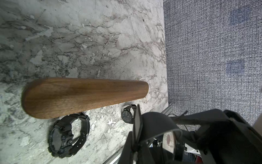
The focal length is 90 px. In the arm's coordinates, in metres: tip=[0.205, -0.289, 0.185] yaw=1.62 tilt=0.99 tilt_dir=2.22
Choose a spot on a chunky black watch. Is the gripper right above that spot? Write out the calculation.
Chunky black watch: pixel (67, 136)
Going straight down, the gripper lands at: (73, 110)
Offset right in the image ≈ -0.023 m
Offset up in the image ≈ -0.029 m
Image right, in the arm's axes = (cos(yaw), sin(yaw)) = (cos(1.62), sin(1.62)) = (-0.049, 0.999)
Image up, in the arm's axes = (-sin(yaw), cos(yaw)) = (-0.999, -0.049)
Move = offset right × image right + offset up × image up = -0.023 × (-0.049, 0.999) + (-0.029) × (-0.999, -0.049) = (0.030, -0.022) m
New position = tip + move = (0.205, -0.289) + (0.030, -0.022) = (0.235, -0.311) m
Length of the move = √(0.030² + (-0.022)²) = 0.037 m
Lined up (within 0.02 m)? 0.037 ≥ 0.02, so no
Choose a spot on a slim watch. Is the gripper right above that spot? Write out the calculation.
Slim watch: pixel (128, 115)
Going straight down, the gripper lands at: (73, 110)
Offset right in the image ≈ 0.145 m
Offset up in the image ≈ -0.039 m
Image right, in the arm's axes = (cos(yaw), sin(yaw)) = (cos(1.62), sin(1.62)) = (-0.049, 0.999)
Image up, in the arm's axes = (-sin(yaw), cos(yaw)) = (-0.999, -0.049)
Move = offset right × image right + offset up × image up = 0.145 × (-0.049, 0.999) + (-0.039) × (-0.999, -0.049) = (0.032, 0.147) m
New position = tip + move = (0.205, -0.289) + (0.032, 0.147) = (0.237, -0.142) m
Length of the move = √(0.032² + 0.147²) = 0.150 m
Lined up (within 0.02 m)? 0.150 ≥ 0.02, so no
